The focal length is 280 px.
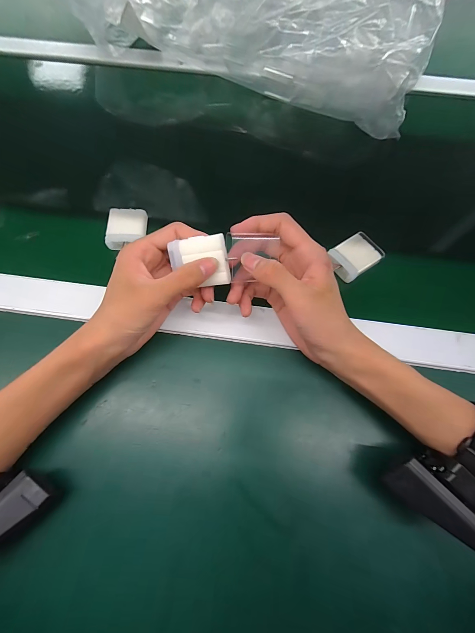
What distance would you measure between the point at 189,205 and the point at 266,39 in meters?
0.437

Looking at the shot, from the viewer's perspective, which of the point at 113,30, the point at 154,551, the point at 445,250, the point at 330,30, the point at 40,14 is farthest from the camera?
the point at 40,14

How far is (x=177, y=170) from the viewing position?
724 millimetres

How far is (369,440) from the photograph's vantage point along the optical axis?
0.252m

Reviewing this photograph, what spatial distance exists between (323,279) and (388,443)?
0.518 ft

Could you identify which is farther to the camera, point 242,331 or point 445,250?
point 445,250

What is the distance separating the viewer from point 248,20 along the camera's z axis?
0.373 m

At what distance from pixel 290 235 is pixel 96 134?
171.1 centimetres

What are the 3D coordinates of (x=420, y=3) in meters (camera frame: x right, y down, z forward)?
(0.258, -0.441, 0.391)

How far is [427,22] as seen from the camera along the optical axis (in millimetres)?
409

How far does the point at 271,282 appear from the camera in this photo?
216 mm

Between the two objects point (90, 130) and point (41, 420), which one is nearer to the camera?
point (41, 420)

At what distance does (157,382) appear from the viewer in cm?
27.2

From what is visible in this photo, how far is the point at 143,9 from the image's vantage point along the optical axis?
412 mm

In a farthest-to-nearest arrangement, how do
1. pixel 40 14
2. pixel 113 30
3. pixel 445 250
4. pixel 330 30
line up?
pixel 40 14, pixel 445 250, pixel 113 30, pixel 330 30

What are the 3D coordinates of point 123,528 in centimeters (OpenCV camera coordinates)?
(-9.6, 17.8, 23.4)

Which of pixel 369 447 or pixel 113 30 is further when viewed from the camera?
pixel 113 30

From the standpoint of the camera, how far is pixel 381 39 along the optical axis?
36.6 centimetres

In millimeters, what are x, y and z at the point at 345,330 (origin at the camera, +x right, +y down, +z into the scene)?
(86, 11, 223)

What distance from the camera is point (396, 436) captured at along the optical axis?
243 mm

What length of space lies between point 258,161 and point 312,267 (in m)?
0.573

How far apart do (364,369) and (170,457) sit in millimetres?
185

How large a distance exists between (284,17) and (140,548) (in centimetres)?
62.3
